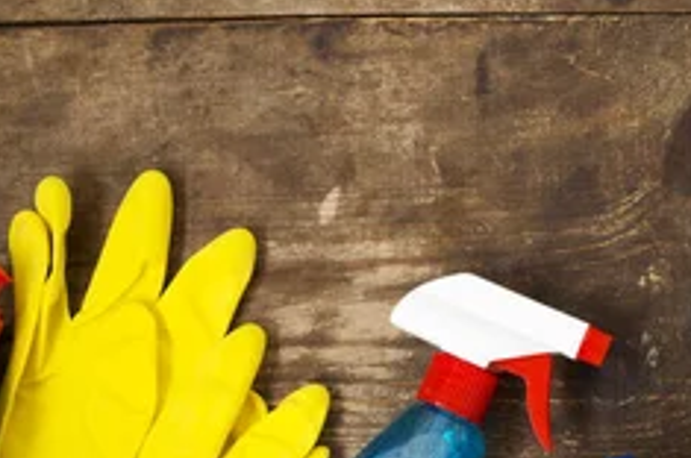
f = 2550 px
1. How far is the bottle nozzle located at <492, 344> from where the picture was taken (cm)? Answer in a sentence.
The camera sees the bottle nozzle located at <492, 344> at a depth of 109.2 cm.
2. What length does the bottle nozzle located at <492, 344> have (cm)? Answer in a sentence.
In the real world, the longest dimension of the bottle nozzle located at <492, 344> is about 9.3 cm.
